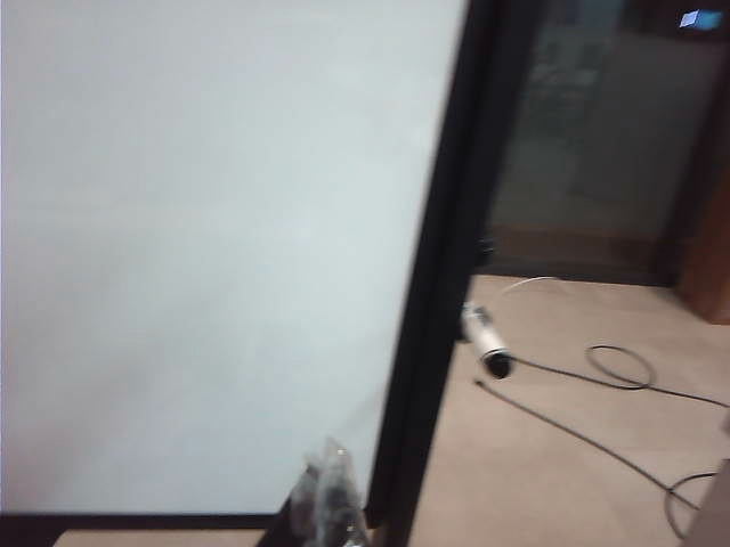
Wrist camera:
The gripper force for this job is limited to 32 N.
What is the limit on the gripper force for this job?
32 N
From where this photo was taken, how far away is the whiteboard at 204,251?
29.1 centimetres from the camera.
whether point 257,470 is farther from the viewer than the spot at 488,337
yes
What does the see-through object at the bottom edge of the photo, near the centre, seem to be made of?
Clear plastic
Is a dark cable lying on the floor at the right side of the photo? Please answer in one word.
Yes
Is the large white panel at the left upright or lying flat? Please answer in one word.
Upright
